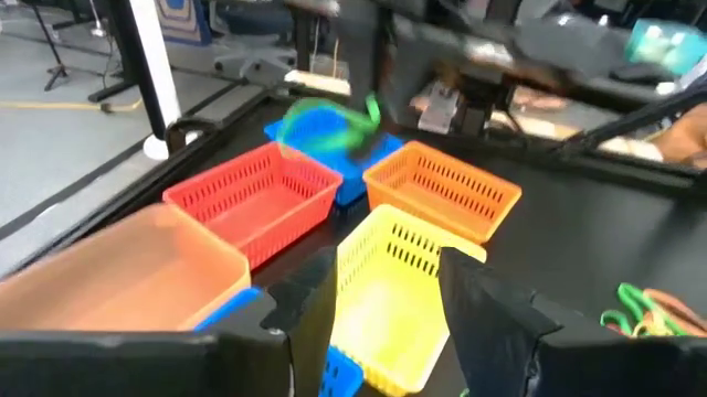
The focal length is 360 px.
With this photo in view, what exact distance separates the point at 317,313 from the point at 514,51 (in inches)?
6.00

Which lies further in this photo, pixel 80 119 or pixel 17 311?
pixel 80 119

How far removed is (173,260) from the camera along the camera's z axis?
1.145 ft

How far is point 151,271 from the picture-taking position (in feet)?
1.109

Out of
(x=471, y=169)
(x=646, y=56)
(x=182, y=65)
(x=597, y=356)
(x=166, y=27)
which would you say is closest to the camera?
(x=597, y=356)

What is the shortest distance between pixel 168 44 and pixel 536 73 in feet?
12.754

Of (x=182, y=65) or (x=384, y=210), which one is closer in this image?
(x=384, y=210)

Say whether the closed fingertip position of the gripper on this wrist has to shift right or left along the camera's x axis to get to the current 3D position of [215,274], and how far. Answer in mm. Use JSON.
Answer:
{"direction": "left", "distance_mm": 139}

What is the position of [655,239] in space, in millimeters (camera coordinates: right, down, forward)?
(379, 48, 448)

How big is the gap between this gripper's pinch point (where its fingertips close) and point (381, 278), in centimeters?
25.7

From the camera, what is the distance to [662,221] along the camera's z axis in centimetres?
48.0

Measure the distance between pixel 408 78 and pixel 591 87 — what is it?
0.724 m

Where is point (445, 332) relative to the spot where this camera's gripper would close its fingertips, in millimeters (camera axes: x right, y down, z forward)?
(57, 78, 157)

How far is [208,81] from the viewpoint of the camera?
274.6cm

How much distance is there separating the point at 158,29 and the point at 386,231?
6.352ft

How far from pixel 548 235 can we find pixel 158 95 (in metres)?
2.012

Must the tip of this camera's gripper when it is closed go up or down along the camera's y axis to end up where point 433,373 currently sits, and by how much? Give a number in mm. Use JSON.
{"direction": "down", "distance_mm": 122}

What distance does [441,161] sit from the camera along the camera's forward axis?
455 mm

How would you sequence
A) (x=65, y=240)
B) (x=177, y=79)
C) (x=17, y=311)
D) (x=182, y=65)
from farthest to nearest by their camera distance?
1. (x=182, y=65)
2. (x=177, y=79)
3. (x=65, y=240)
4. (x=17, y=311)

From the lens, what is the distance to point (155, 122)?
1965 mm

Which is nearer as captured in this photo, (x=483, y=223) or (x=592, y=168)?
(x=483, y=223)

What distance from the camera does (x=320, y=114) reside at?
1.746 ft

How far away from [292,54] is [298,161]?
291.3 centimetres

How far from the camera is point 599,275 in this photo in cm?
39.3

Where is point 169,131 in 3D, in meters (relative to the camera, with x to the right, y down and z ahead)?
(-0.271, -0.102, 0.515)

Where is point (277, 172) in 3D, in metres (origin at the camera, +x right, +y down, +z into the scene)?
(-0.100, -0.038, 0.457)

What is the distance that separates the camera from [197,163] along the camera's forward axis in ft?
1.622
